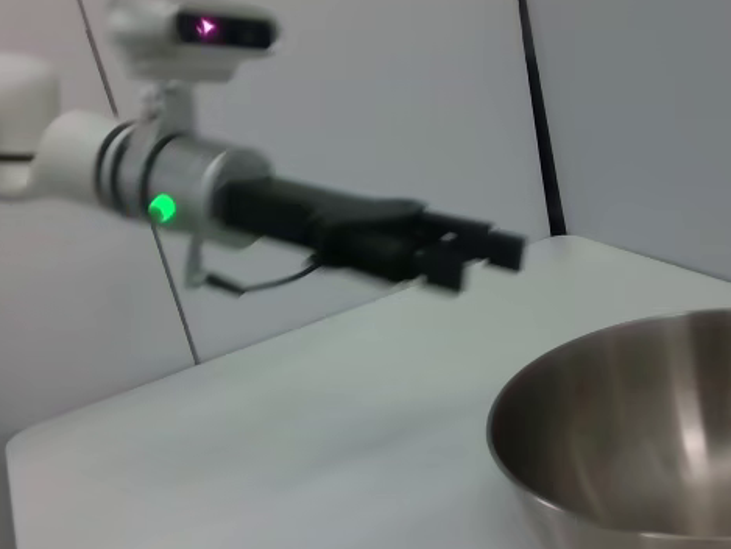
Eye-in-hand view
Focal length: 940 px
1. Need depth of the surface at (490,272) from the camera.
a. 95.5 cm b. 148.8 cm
a
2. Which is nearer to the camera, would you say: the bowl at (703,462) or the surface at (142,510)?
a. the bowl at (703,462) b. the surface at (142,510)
a
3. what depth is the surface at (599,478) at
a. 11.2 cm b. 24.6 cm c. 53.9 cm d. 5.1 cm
c
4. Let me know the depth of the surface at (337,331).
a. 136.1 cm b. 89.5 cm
b
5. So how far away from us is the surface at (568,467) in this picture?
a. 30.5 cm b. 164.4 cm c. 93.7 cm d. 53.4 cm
d
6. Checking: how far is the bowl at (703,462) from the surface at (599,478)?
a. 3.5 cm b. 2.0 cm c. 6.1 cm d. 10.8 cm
c
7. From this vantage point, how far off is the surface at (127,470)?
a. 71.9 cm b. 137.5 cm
a
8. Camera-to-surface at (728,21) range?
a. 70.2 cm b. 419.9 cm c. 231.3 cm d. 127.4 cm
a
